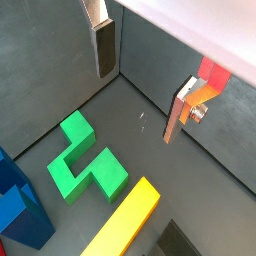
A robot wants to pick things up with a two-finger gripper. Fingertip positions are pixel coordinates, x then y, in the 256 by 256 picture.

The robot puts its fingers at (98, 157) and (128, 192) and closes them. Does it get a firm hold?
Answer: Yes

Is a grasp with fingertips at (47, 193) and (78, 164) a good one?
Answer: No

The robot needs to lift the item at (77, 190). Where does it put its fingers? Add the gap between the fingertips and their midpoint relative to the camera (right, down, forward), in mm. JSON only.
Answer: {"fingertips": [[86, 203], [94, 154]], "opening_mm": 74, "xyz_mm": [-64, 69, 296]}

